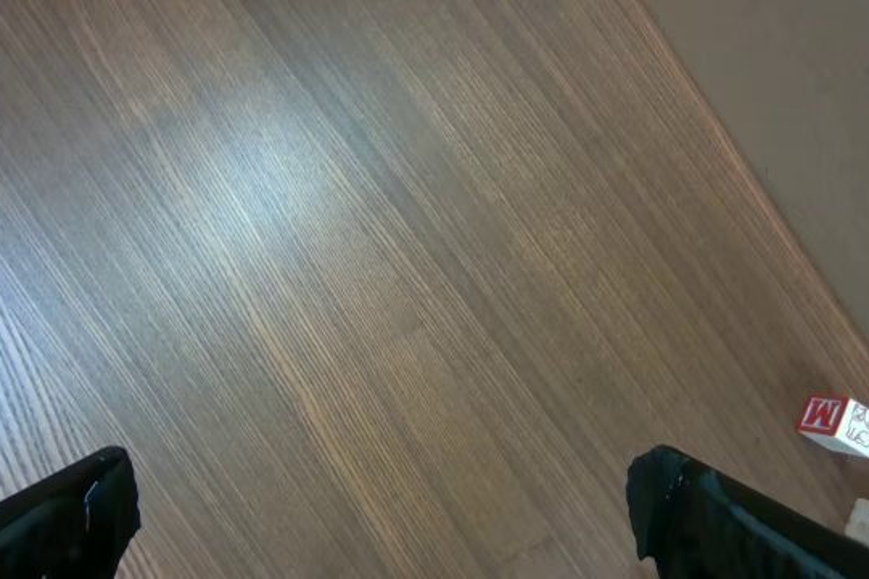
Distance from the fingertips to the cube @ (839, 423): 397 mm.
